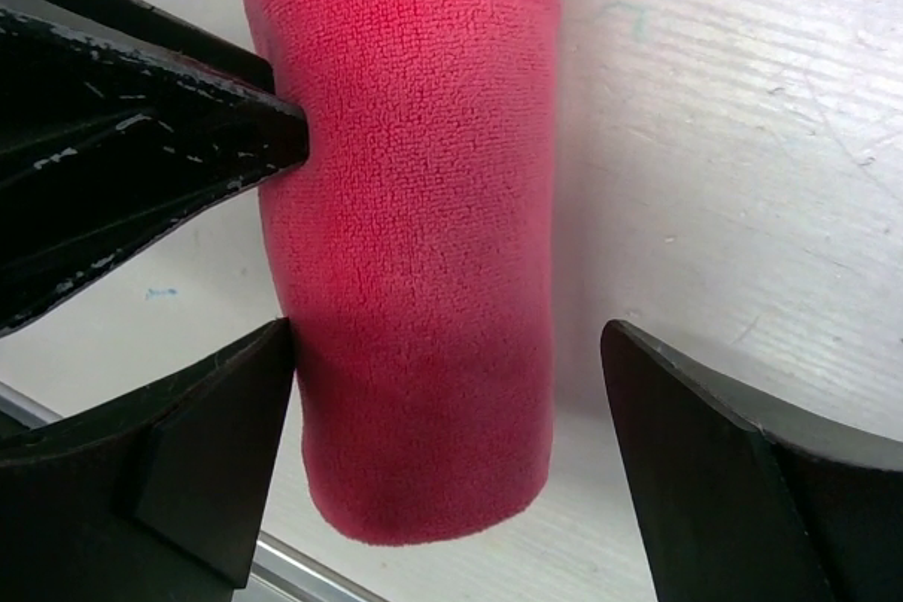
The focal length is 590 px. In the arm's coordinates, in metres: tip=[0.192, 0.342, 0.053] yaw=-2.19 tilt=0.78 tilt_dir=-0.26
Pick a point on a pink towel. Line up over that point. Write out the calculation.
Pink towel: at (403, 12)
Where the gripper would land: (447, 334)
Offset right in the image ≈ -0.003 m
Offset up in the image ≈ 0.073 m
Image right, in the arm's axes = (cos(yaw), sin(yaw)) = (cos(-2.19), sin(-2.19)) = (-0.580, -0.814)
Image up, in the arm's axes = (-sin(yaw), cos(yaw)) = (0.814, -0.580)
Move = offset right * image right + offset up * image up = -0.003 * (-0.580, -0.814) + 0.073 * (0.814, -0.580) = (0.061, -0.040) m
New position = tip + move = (0.192, 0.342) + (0.061, -0.040) = (0.253, 0.302) m
Distance to move = sqrt(0.061^2 + (-0.040)^2) = 0.073 m
Lined up before moving (within 0.02 m)? 0.073 >= 0.02, so no
